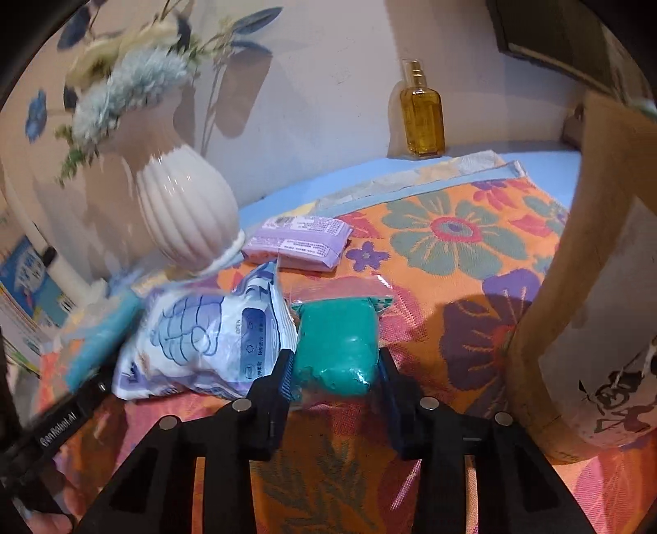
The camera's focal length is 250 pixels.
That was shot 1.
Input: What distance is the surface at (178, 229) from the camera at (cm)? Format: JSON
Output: {"estimate_cm": 17.5}
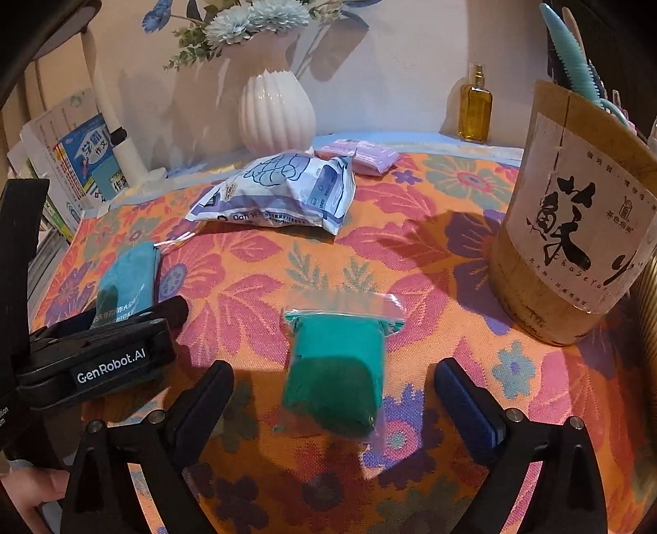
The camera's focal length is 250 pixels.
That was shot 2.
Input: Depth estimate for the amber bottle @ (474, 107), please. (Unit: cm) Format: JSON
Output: {"estimate_cm": 26.0}
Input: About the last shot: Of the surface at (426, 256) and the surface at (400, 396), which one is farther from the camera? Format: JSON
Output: {"estimate": "surface at (426, 256)"}
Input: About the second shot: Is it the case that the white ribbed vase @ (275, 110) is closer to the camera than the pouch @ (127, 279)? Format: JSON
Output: {"estimate": false}
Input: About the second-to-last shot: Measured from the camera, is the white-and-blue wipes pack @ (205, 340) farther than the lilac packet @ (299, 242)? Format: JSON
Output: {"estimate": false}
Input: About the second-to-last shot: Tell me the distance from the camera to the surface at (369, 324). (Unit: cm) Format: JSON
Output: {"estimate_cm": 11.2}
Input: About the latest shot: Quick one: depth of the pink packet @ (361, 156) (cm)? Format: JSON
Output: {"estimate_cm": 21.2}
